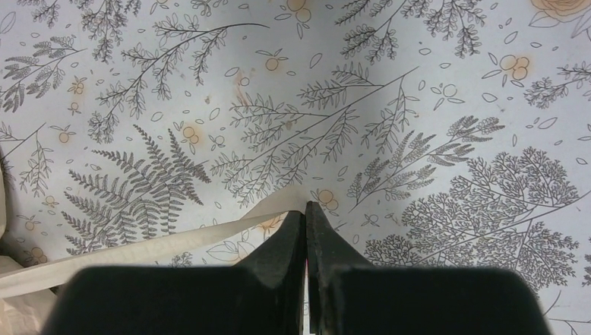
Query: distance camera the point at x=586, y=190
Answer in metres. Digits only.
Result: 0.197
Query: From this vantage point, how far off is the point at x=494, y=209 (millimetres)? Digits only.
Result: 210
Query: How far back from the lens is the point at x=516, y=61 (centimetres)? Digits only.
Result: 19.2
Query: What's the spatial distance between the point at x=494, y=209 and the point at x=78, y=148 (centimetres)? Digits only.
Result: 30.8
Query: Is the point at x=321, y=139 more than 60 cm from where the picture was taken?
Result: no
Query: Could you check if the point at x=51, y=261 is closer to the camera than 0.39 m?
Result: yes
